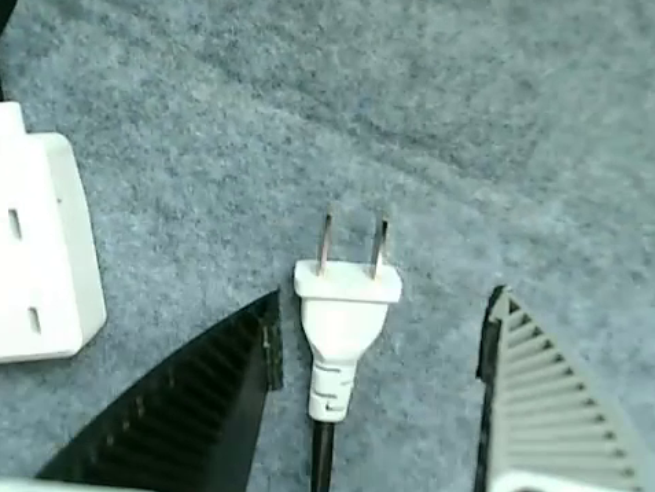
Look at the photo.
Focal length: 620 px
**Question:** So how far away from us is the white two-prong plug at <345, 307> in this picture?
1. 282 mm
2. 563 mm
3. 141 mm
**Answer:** 3

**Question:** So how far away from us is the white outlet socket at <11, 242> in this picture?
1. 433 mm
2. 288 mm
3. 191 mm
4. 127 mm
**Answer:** 4

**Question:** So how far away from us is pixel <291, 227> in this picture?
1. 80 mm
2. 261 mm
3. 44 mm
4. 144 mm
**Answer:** 4

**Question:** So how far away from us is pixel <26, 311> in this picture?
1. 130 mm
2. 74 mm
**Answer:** 1

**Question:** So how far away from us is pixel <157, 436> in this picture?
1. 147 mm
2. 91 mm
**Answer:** 2

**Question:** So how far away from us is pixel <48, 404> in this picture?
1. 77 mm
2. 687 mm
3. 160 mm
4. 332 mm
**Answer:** 3

